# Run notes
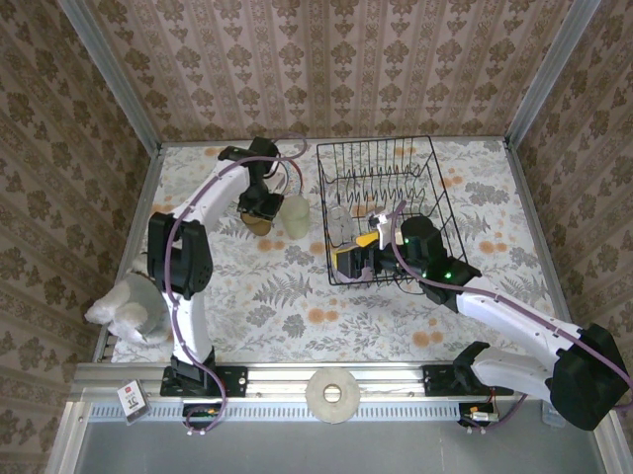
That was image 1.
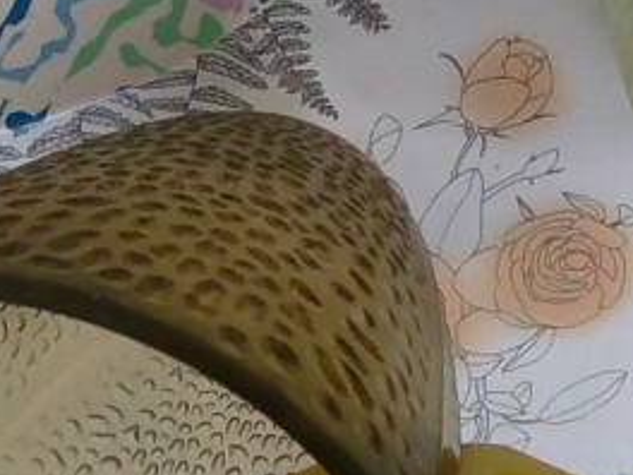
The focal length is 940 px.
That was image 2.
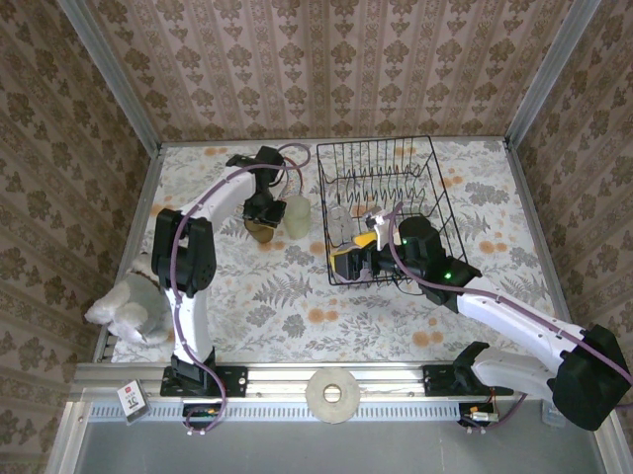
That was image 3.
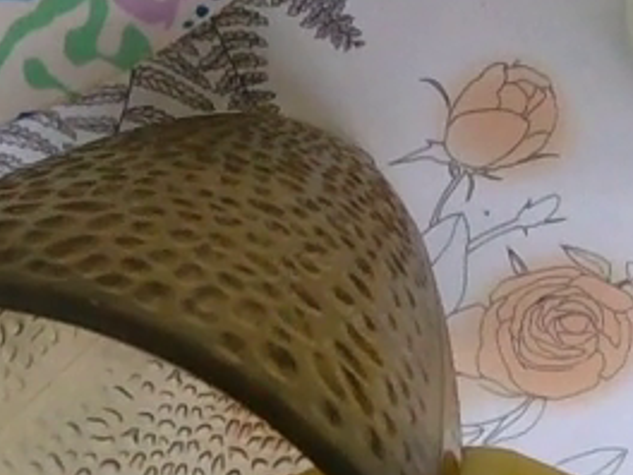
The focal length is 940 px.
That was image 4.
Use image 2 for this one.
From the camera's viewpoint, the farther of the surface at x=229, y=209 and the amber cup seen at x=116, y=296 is the surface at x=229, y=209.
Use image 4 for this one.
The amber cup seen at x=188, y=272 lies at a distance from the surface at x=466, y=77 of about eight centimetres.
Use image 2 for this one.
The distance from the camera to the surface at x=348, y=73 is seventeen centimetres.
